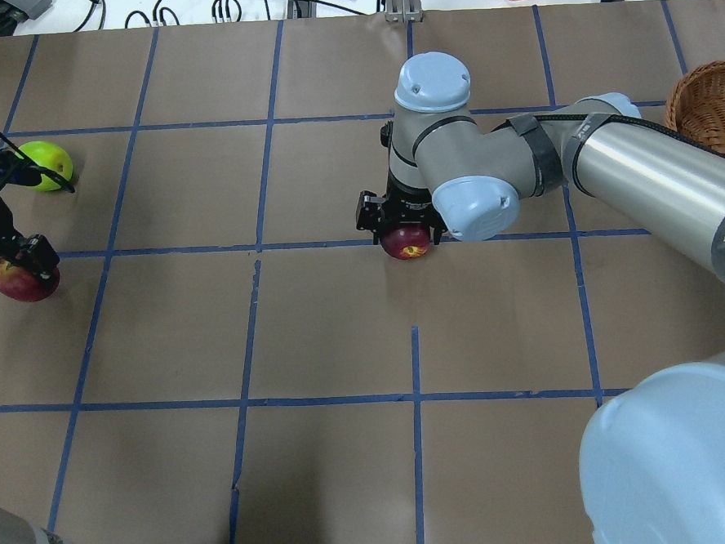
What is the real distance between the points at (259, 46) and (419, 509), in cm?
83.7
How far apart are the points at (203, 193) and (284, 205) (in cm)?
14.0
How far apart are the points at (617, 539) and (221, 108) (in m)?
0.943
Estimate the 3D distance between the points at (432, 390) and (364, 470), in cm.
13.7
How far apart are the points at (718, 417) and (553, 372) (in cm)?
59.6
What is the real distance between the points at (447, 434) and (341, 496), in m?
0.159
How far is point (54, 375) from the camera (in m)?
0.830
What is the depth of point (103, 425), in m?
0.792
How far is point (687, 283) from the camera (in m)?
0.832
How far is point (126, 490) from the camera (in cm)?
75.6
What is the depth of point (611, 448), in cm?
24.2
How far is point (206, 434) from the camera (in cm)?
77.7
